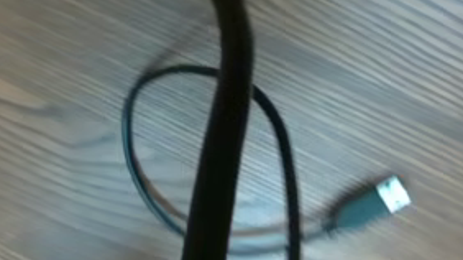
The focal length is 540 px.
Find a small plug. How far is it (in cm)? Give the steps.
Position in the image: (380, 199)
Edges: (325, 223), (405, 188)
Size in pixels = sqrt((405 - 325)^2 + (223 - 188)^2) = 87 px
Physical size ≈ 4.7 cm
Depth = focal length * physical size / size in pixels = 540 * 4.7 / 87 = 29.2 cm
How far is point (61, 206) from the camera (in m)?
0.341
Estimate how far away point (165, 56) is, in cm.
28.5
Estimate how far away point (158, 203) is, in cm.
32.3
